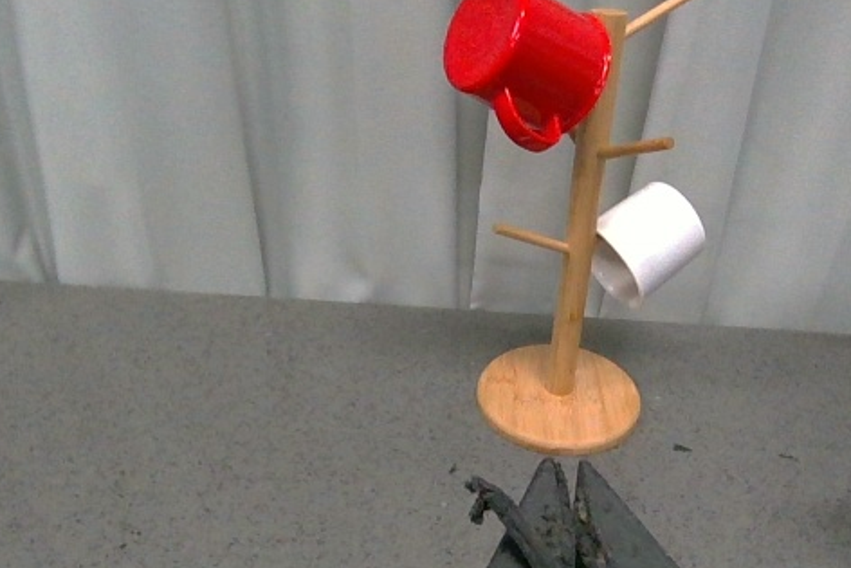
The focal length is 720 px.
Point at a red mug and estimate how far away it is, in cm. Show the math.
Position in the image: (520, 51)
Edges: (449, 25), (596, 100)
Size in pixels = √((596 - 449)² + (100 - 25)²) = 165 px
Actual size ≈ 9.3 cm
Depth = focal length × actual size / size in pixels = 720 × 9.3 / 165 = 40.6 cm
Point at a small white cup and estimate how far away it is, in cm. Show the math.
Position in the image: (653, 233)
Edges: (597, 280), (688, 201)
Size in pixels = √((688 - 597)² + (280 - 201)²) = 121 px
Actual size ≈ 9.0 cm
Depth = focal length × actual size / size in pixels = 720 × 9.0 / 121 = 53.6 cm
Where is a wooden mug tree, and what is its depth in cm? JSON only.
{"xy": [556, 399], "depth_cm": 56.2}
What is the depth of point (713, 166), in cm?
60.1
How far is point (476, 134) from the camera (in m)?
0.608
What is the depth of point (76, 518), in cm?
44.7
